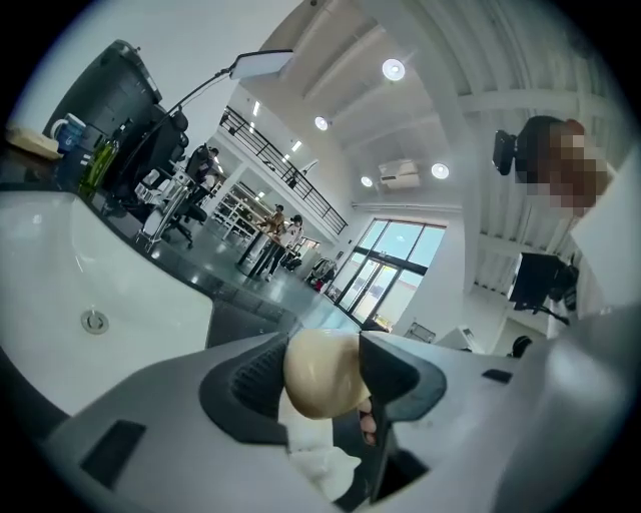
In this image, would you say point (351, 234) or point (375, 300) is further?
point (351, 234)

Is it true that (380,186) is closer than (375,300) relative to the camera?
No

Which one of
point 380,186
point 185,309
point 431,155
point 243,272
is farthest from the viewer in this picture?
point 380,186

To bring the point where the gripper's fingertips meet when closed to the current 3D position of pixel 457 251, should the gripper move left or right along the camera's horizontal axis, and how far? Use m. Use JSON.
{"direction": "right", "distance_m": 4.010}

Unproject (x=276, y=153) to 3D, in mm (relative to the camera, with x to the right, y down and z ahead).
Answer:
(-2050, -4659, 5798)

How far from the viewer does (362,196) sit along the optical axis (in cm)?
775.2

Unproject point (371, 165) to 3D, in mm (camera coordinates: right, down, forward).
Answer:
(2212, -4271, 6170)

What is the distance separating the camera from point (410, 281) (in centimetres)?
473.0

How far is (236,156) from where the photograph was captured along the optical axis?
4707 mm

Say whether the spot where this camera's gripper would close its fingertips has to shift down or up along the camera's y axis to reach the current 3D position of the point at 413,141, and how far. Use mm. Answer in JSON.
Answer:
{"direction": "up", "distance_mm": 3976}

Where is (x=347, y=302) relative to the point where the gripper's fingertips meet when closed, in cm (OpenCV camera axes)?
(97.8, 175.1, 593.2)

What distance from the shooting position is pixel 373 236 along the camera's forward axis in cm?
681.3

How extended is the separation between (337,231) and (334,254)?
1258 millimetres

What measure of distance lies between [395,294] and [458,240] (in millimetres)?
2698

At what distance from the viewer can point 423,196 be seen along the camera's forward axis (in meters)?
5.22

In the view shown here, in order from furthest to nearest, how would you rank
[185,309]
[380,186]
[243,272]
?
1. [380,186]
2. [243,272]
3. [185,309]

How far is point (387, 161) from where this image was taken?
5.39 metres

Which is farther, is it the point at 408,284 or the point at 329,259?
the point at 329,259

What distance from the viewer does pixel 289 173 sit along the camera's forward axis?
241.60 inches

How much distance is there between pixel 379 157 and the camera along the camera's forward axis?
550.4 centimetres

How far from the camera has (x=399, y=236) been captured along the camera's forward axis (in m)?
5.85

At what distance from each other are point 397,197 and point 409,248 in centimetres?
260.4

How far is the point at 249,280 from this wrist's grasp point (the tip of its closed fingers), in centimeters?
266.0

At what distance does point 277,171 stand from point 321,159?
87.36 inches

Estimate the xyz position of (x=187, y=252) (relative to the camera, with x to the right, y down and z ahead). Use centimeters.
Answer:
(-176.2, -7.0, 158.7)

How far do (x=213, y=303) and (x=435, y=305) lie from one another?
15.482ft

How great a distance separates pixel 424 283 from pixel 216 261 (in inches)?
200.30
